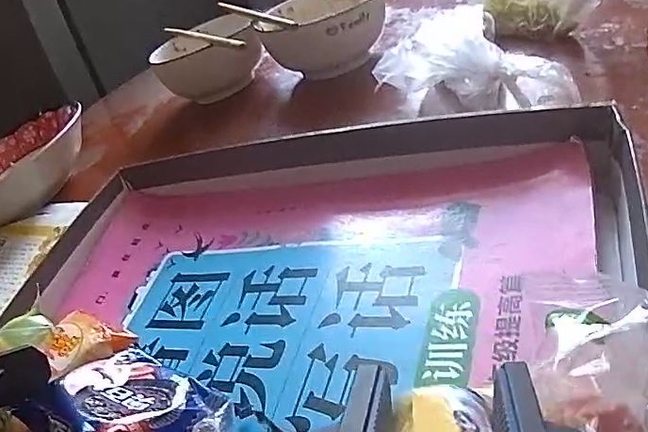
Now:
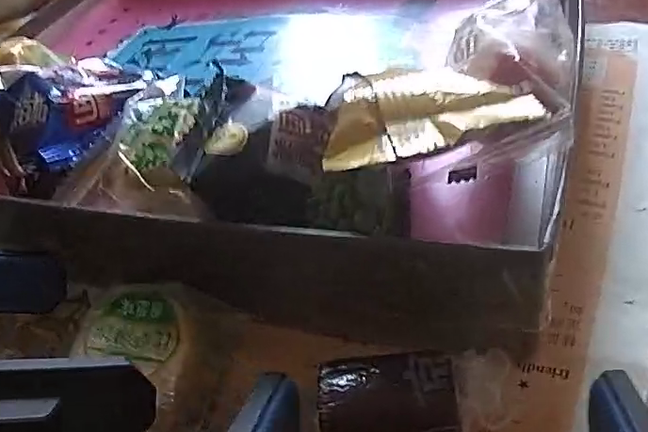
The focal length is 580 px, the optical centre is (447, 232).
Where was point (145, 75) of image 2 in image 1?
[183, 380]
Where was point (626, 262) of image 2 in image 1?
out of view
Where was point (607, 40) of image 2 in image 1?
out of view
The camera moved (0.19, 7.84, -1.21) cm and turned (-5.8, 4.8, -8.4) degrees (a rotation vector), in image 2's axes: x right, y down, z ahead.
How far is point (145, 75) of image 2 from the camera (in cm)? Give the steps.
In image 1: (183, 380)
Lens distortion: too large to triangulate
Depth ≈ 19.7 cm
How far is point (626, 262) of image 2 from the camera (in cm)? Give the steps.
In image 1: out of view, so can't triangulate
Depth ≈ 16.2 cm
